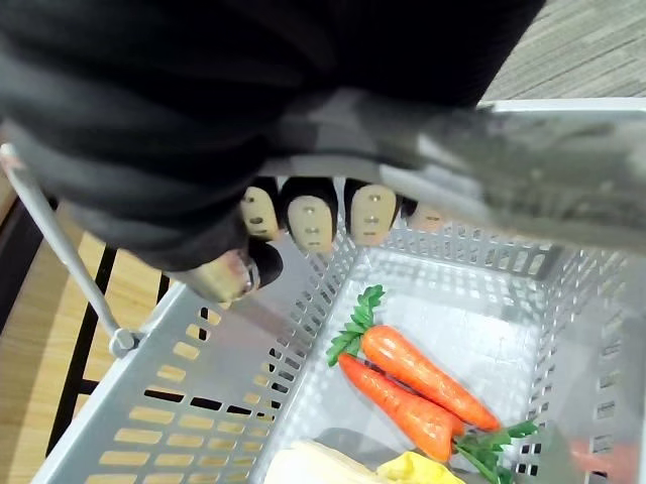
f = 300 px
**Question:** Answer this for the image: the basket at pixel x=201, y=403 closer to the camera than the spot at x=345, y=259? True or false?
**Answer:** true

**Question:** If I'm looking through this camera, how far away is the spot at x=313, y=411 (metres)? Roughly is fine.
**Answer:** about 0.30 metres

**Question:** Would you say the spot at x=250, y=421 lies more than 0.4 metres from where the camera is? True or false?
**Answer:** false

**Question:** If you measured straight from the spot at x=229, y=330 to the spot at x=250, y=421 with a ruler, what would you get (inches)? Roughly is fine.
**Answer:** about 4 inches

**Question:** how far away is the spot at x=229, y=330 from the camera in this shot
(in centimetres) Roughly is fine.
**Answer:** about 23 centimetres

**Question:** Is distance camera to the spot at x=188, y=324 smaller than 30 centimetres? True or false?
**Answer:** true

